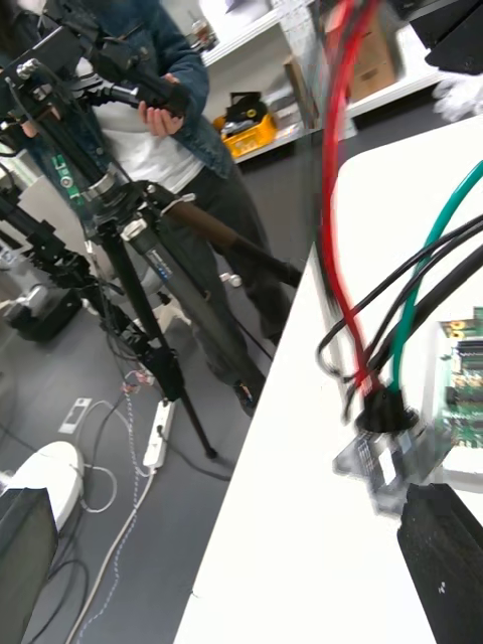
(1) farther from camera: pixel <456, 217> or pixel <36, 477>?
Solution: Pixel <36, 477>.
